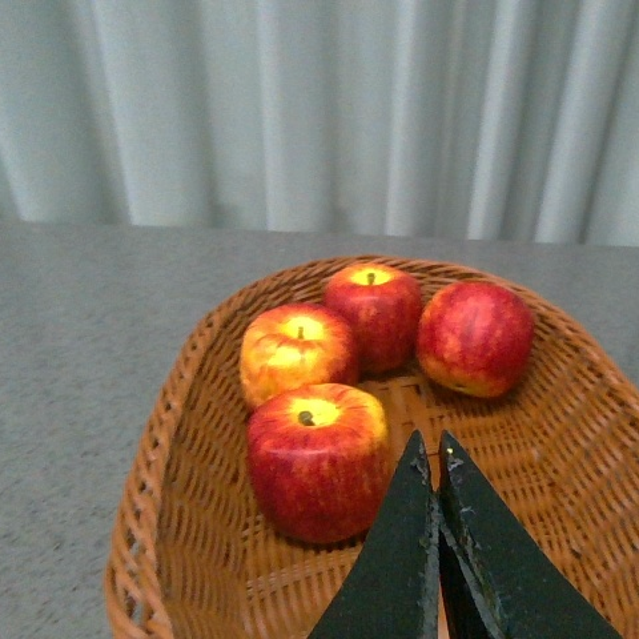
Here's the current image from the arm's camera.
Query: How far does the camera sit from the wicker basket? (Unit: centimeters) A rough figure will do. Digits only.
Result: 28
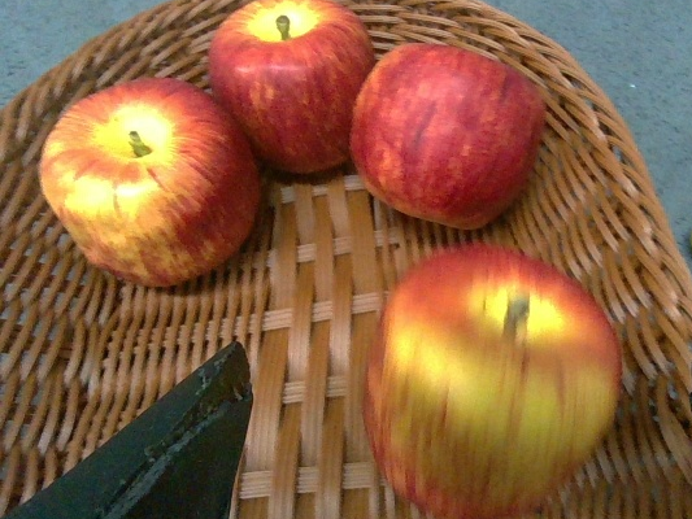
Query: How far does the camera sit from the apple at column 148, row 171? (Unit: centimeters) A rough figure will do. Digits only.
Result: 16
